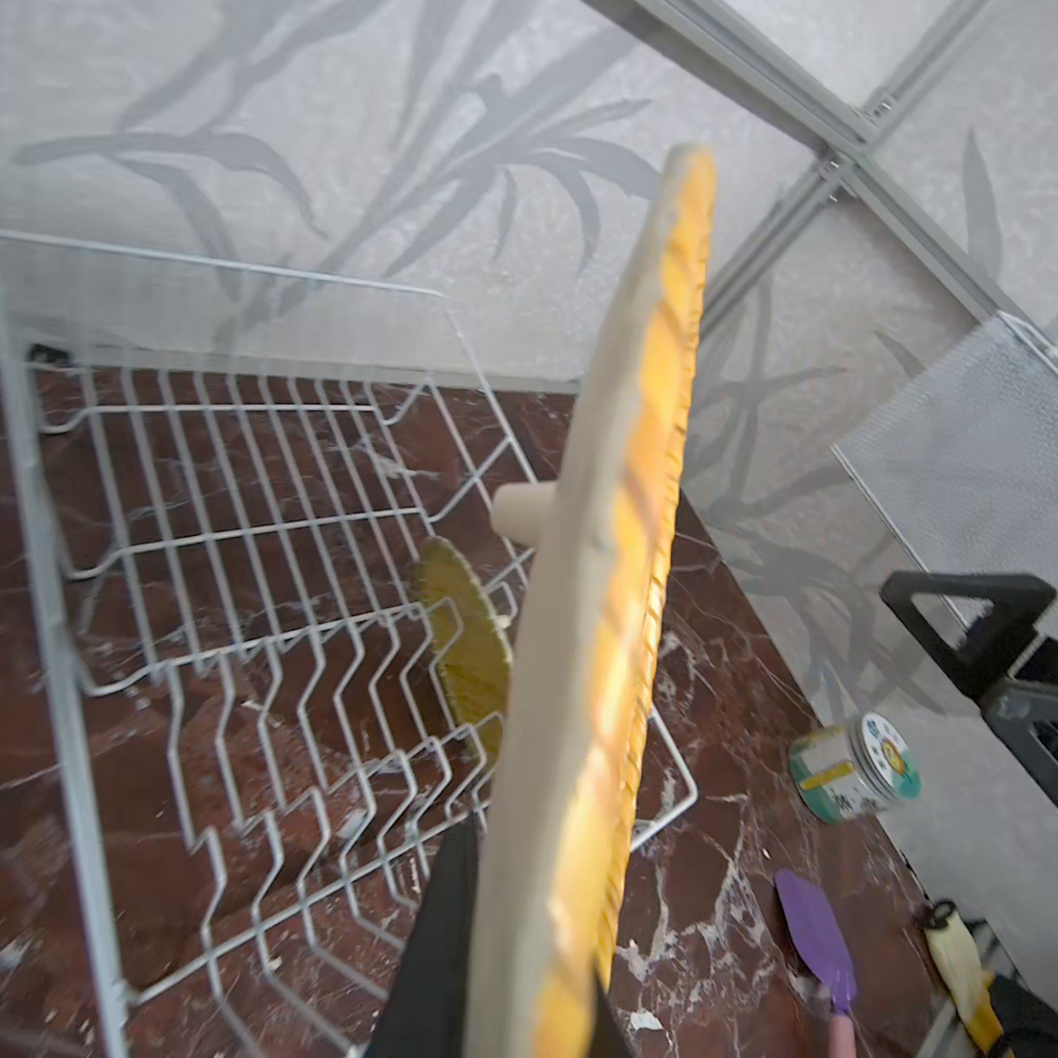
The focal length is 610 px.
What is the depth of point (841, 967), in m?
0.506
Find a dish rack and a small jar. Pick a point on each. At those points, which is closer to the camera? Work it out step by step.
Dish rack: pixel (257, 424), depth ≈ 53.1 cm
Small jar: pixel (850, 765), depth ≈ 59.3 cm
Comparison: 53.1 < 59.3
Closer to the camera: dish rack
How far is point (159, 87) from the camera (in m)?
0.393
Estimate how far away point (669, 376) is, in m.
0.066
